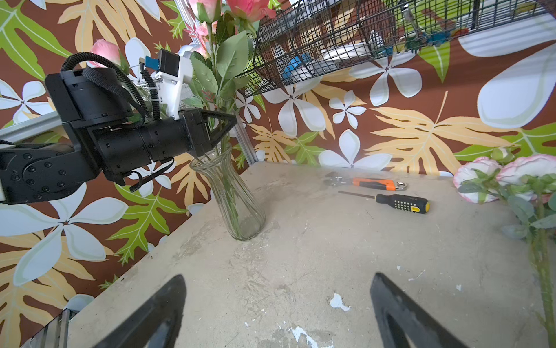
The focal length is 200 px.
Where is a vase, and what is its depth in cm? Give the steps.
Pixel: (242, 210)
Opposite edges: (211, 159), (252, 237)
Size in the image = sqrt((252 - 211)^2 + (237 - 159)^2) = 88 px
Real size ≈ 20.7 cm
Depth = focal length * real size / size in the image = 200 * 20.7 / 88 = 47.0 cm
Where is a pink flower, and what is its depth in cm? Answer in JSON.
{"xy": [483, 163], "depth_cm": 33.4}
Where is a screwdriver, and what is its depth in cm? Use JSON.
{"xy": [408, 203], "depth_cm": 37.4}
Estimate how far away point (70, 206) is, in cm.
52.0
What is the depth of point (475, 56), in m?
0.33
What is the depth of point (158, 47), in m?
0.62
